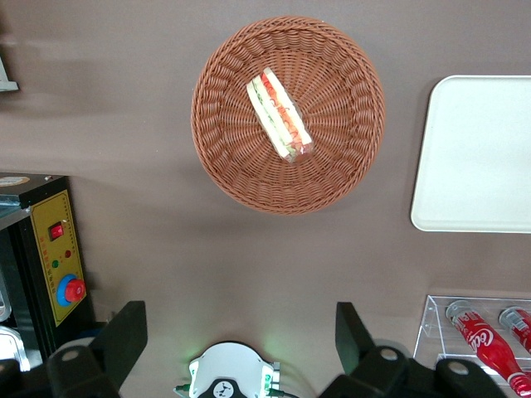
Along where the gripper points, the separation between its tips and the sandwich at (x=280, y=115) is 304 mm.
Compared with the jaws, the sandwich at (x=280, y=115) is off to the right.
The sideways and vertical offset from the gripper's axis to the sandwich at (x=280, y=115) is 31 mm right and 125 mm up.
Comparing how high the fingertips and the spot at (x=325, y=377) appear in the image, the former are higher.
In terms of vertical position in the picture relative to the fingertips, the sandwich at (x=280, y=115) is further up.
